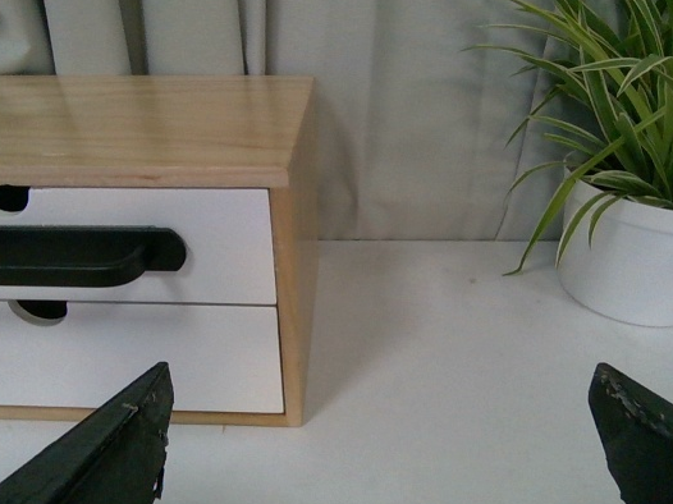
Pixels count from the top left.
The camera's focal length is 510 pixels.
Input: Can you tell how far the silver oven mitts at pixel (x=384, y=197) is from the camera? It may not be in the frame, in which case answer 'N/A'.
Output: N/A
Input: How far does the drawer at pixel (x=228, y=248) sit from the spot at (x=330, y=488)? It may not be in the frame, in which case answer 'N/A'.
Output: approx. 17.8 centimetres
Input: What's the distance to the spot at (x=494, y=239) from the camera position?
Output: approx. 64.5 centimetres
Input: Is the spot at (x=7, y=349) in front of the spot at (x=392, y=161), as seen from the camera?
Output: yes
